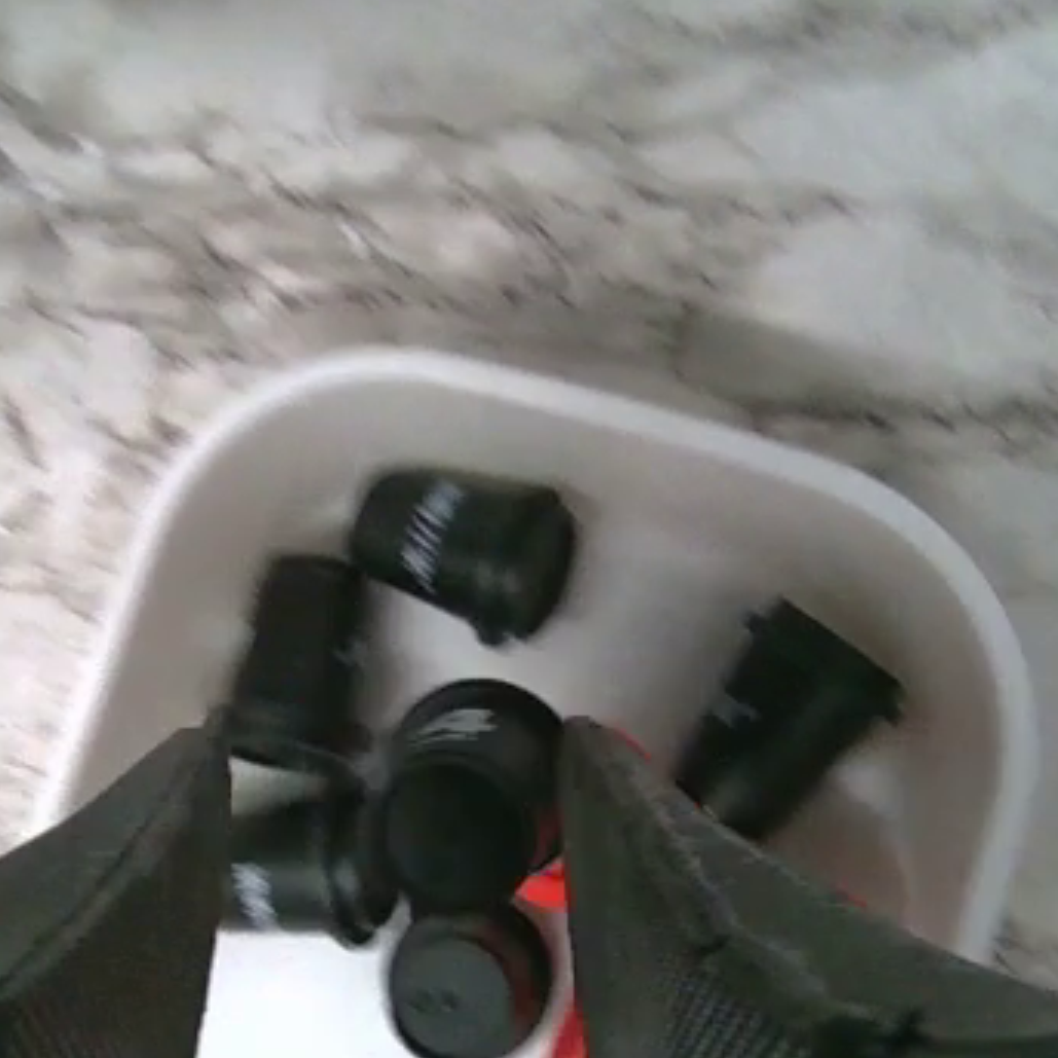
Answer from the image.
The length of the black pod near (482,550) is what?
Approx. 4.7 cm.
How much jaw opening does the black pod near (482,550) require?
Approx. 3.0 cm.
What depth would a depth sensor at the camera report for the black pod near (482,550)?
Approx. 25.0 cm.
